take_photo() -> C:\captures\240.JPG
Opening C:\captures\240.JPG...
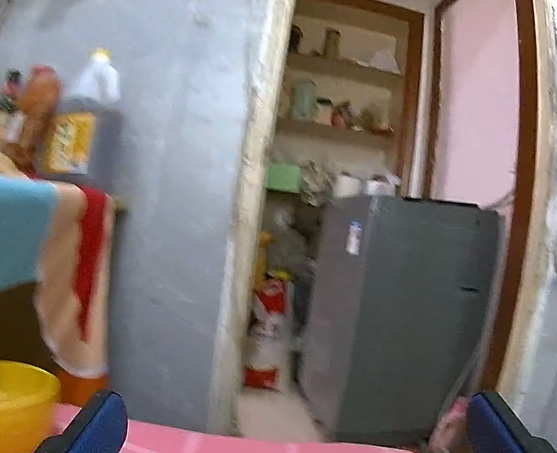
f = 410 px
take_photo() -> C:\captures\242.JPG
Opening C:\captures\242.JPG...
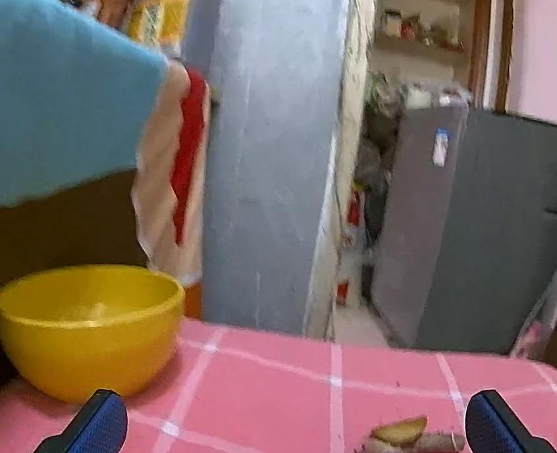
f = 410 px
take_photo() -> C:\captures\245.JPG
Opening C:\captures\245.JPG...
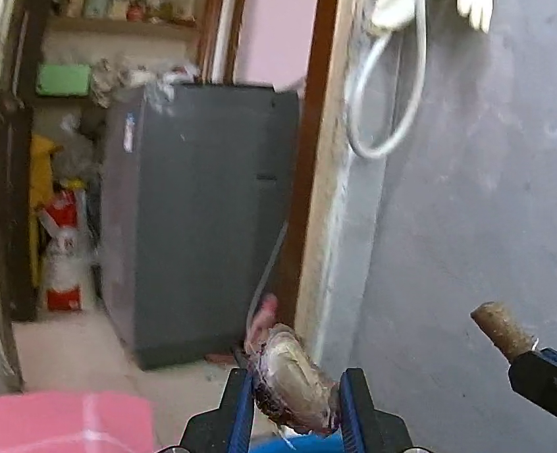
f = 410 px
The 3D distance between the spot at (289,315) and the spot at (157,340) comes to 0.44 m.
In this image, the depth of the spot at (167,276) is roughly 1.12 m.
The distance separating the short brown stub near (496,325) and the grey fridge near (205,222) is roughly 1.04 m.
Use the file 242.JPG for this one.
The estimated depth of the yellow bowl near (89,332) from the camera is 0.19 m.
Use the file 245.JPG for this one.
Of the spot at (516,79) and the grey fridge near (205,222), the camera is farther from the grey fridge near (205,222).
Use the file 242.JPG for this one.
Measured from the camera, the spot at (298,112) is 0.68 m away.
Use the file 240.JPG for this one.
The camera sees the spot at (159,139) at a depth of 0.74 m.
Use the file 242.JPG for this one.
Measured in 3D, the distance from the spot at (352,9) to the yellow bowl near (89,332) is 0.67 m.
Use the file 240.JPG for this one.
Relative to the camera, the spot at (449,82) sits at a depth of 1.79 m.
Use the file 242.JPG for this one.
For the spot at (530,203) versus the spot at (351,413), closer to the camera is the spot at (351,413).
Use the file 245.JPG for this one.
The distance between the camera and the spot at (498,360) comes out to 0.63 m.
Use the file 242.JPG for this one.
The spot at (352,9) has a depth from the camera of 0.64 m.
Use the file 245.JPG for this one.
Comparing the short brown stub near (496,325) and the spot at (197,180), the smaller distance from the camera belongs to the short brown stub near (496,325).
